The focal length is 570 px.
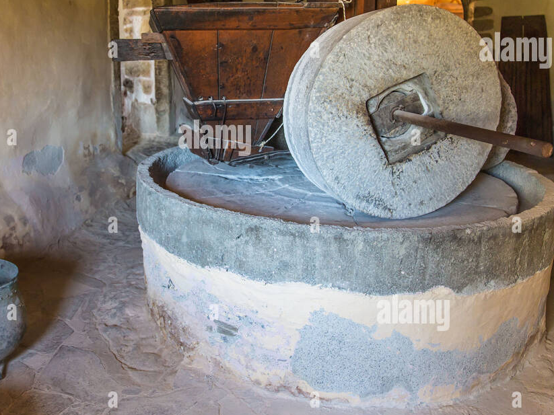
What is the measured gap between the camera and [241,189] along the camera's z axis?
3185mm

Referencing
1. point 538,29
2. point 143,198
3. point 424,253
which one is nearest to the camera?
point 424,253

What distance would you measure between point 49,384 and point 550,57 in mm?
6948

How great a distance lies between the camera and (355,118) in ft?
8.31

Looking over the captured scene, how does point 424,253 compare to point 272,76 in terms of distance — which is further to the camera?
point 272,76

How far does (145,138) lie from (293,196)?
3908mm

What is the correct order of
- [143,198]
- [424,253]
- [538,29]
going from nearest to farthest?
[424,253]
[143,198]
[538,29]

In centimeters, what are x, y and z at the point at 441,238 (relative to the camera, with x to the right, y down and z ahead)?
(67, 12, 245)

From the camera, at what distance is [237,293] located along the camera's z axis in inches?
104

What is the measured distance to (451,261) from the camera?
2.49 metres

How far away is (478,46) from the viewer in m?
2.76

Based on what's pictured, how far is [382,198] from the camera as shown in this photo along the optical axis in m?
2.65

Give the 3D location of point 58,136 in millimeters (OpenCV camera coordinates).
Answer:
(-1777, -573, 4480)

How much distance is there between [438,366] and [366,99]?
1221 millimetres

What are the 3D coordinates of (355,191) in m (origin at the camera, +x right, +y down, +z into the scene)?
(0.34, -0.07, 2.60)

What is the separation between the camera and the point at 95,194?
492cm

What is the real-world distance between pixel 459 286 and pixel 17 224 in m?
2.94

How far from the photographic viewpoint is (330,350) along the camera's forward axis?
102 inches

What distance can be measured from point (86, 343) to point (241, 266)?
3.62 feet

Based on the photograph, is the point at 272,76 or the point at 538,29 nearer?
the point at 272,76

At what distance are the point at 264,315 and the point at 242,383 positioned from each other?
1.27 ft

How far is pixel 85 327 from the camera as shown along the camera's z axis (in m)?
3.22

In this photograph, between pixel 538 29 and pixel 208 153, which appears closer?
pixel 208 153
